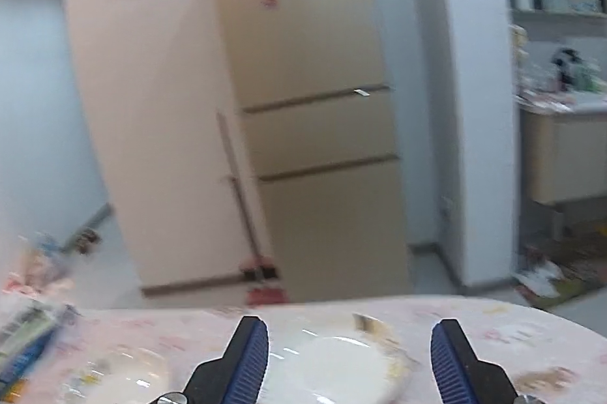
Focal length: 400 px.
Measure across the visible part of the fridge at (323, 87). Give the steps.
True size: about 50.9 cm
Endpoints: (236, 103), (386, 77)
Size in pixels = sqrt((386 - 236)^2 + (103 - 77)^2) = 152 px
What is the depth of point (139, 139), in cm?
177.6
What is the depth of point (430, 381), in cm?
46.9
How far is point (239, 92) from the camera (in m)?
1.264
